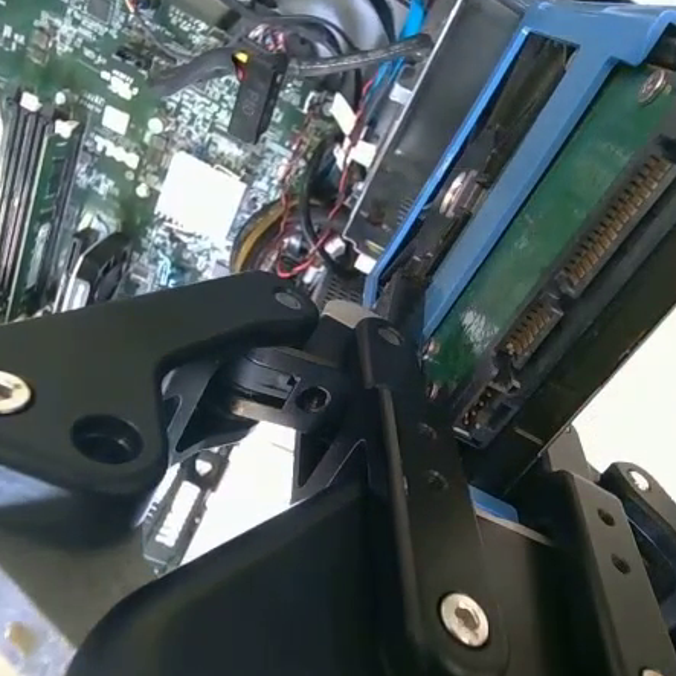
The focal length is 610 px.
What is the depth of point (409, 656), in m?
0.061
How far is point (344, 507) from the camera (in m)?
0.082
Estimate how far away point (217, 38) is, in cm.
34.2
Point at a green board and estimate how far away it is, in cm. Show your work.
Pixel: (615, 130)
Edges: (439, 385), (637, 98)
Size in the image = sqrt((637 - 439)**2 + (385 - 98)**2) = 349 px
Actual size ~ 6.2 cm
Distance = focal length * actual size / size in the image = 610 * 6.2 / 349 = 10.8 cm
